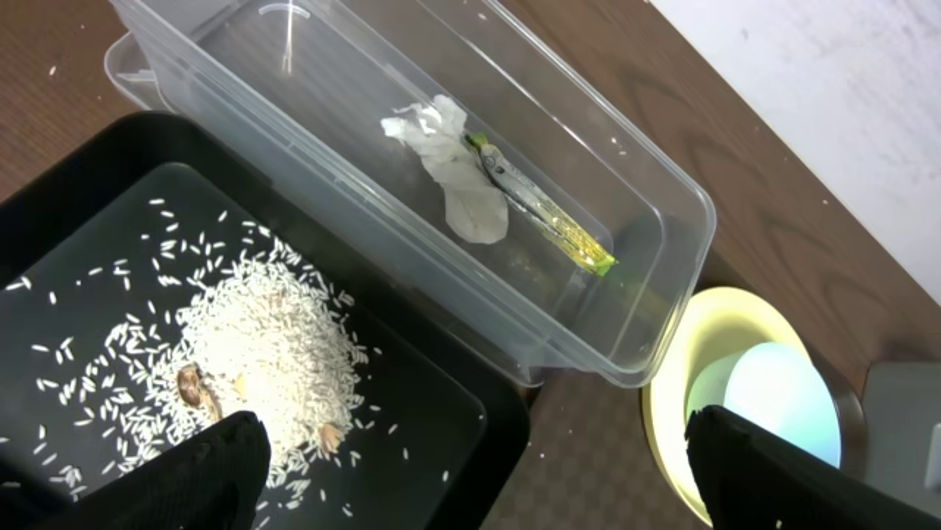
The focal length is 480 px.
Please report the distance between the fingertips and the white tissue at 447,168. About 22.4 cm
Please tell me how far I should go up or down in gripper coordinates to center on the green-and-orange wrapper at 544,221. Down 3.9 cm
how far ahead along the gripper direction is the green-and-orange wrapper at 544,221 About 22.4 cm
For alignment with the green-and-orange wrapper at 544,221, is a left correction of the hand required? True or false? False
